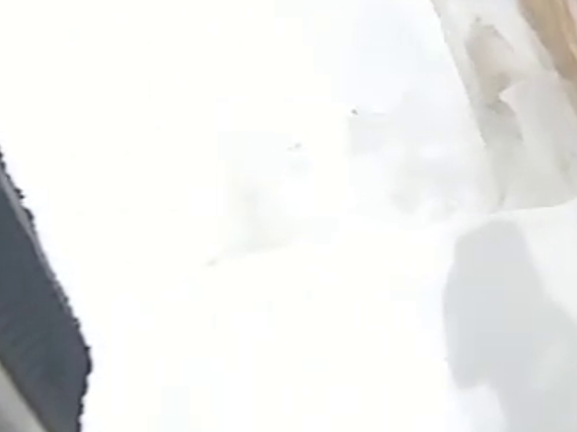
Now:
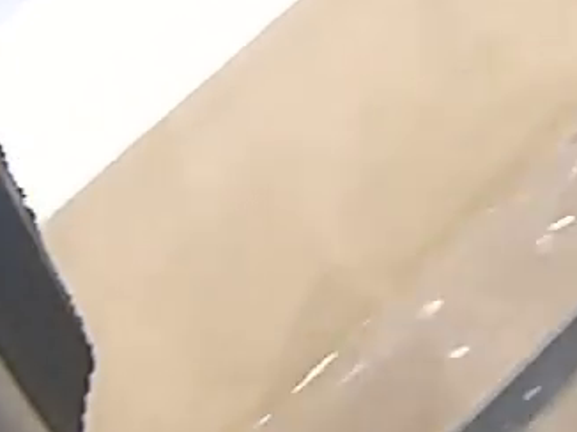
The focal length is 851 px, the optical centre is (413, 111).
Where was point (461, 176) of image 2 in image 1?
out of view
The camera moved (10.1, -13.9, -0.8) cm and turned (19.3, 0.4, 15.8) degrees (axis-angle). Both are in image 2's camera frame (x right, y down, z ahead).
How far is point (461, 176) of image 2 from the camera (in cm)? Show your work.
Match in image 1: out of view, so can't triangulate
Depth ≈ 19.9 cm
